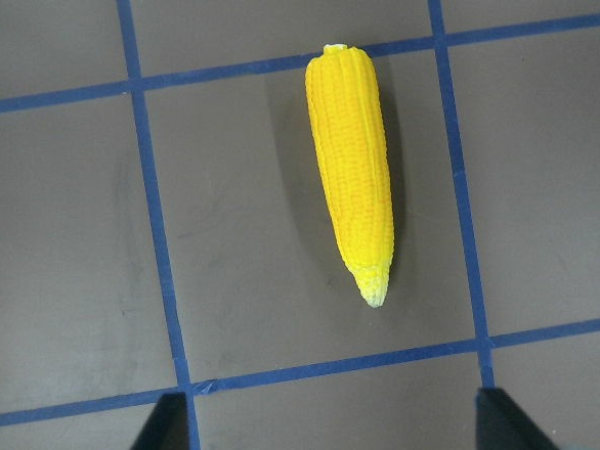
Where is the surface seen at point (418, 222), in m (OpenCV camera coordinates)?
(0.091, -0.002, 0.369)

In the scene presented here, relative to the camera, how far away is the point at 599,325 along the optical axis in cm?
37.9

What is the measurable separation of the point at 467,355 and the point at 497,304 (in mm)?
47

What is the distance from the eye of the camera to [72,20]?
0.351 metres

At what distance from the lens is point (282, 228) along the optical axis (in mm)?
365

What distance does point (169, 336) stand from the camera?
0.364 m

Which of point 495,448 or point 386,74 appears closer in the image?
point 495,448

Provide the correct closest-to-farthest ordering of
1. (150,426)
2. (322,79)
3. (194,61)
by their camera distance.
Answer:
(150,426) < (322,79) < (194,61)

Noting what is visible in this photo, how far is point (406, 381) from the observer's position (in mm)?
374

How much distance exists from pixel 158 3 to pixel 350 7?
144 mm

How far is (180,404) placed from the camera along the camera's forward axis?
0.137m

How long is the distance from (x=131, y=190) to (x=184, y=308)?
9.8 cm

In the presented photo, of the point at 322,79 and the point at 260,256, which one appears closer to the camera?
the point at 322,79

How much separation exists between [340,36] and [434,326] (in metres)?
0.235

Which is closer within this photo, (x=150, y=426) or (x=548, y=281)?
(x=150, y=426)

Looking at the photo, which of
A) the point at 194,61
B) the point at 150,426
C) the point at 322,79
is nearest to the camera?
the point at 150,426

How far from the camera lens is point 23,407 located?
36.0 cm

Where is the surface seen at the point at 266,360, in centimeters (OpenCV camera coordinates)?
(-2.6, 10.6, 36.8)

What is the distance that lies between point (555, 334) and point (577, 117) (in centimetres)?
17.2

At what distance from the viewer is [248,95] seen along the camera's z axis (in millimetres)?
359

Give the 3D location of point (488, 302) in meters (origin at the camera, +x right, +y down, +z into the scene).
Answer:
(0.148, 0.061, 0.374)

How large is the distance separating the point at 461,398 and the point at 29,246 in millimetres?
355

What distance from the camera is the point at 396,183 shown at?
367 millimetres
